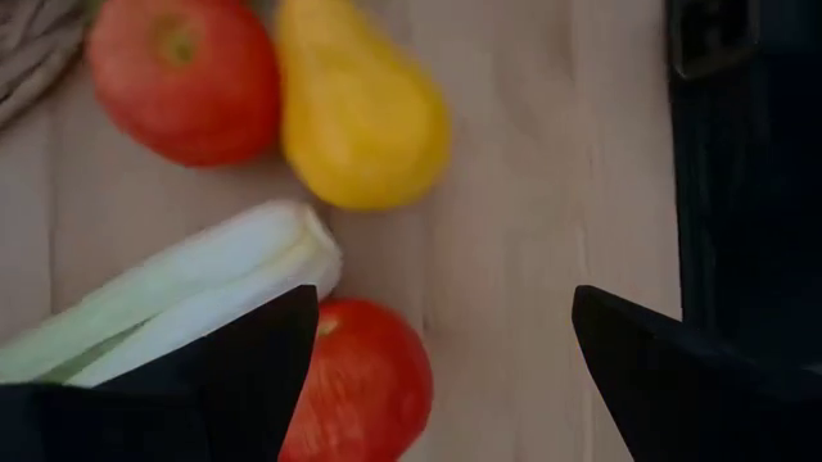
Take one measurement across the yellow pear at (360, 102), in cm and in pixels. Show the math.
True size ≈ 6.5 cm
Opposite edges: (284, 108), (440, 96)
Apparent size = √((440 - 284)² + (108 - 96)²) = 156 px
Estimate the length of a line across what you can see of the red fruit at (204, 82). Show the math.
True size ≈ 6.9 cm
Opposite edges: (95, 82), (279, 82)
Apparent size = 279 - 95 = 184 px
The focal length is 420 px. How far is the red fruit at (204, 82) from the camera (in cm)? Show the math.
Distance from the camera = focal length · true size / apparent size = 420 · 6.9 / 184 = 15.8 cm
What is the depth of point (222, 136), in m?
0.17
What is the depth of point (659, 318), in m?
0.09
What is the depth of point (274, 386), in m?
0.08
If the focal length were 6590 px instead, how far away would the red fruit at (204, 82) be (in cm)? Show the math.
Distance from the camera = focal length · true size / apparent size = 6590 · 6.9 / 184 = 247.1 cm
